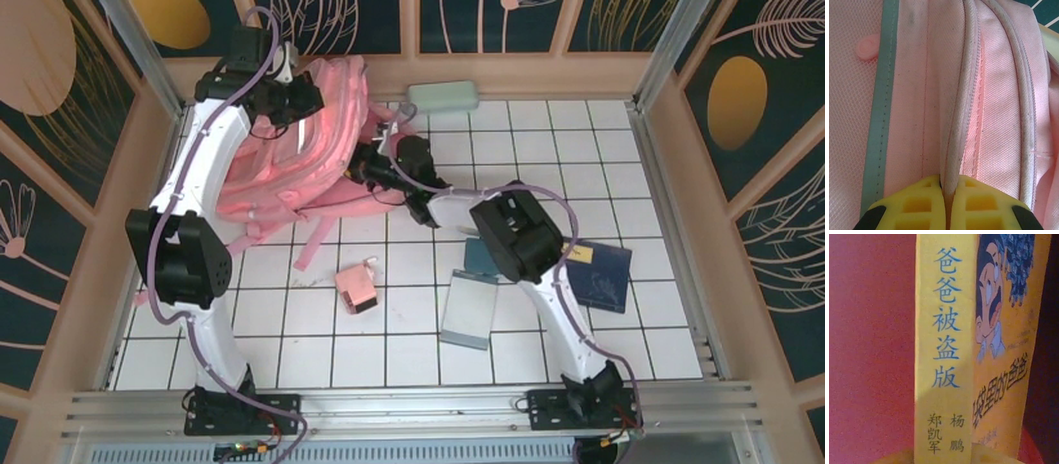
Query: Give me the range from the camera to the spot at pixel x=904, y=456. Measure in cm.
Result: 8.0 cm
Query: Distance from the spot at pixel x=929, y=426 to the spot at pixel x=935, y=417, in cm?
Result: 0.2 cm
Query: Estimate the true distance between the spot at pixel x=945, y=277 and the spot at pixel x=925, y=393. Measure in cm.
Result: 2.5 cm
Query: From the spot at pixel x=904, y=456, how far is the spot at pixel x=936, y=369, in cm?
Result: 3.3 cm
